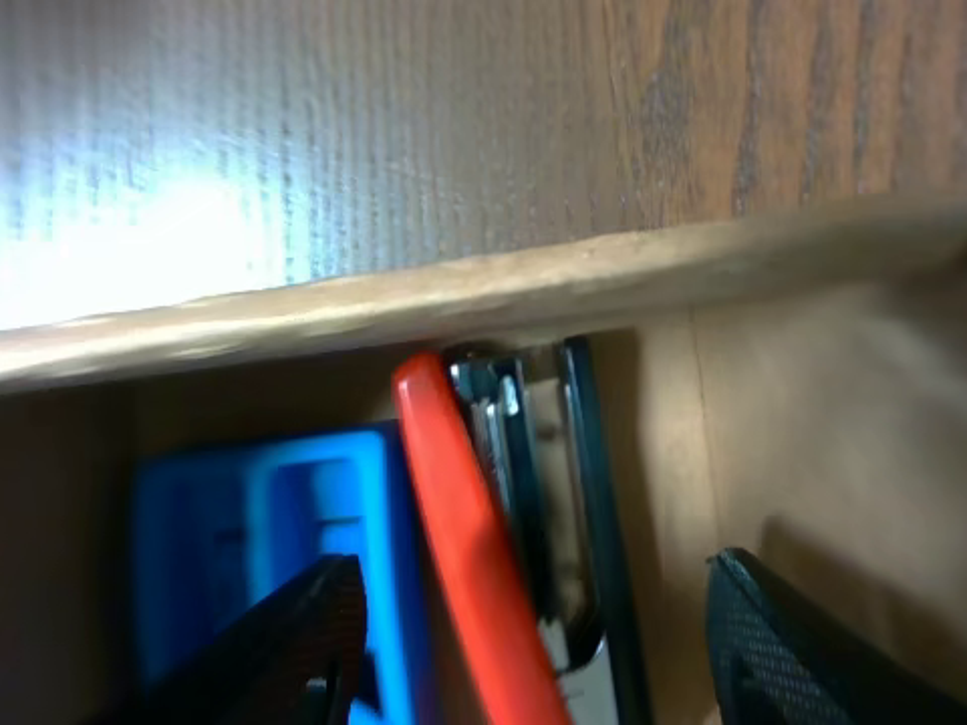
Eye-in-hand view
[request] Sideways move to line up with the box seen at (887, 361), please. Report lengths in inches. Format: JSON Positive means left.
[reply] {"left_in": -3.3}
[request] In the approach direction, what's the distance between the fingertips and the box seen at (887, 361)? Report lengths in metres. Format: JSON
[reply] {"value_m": 0.066}
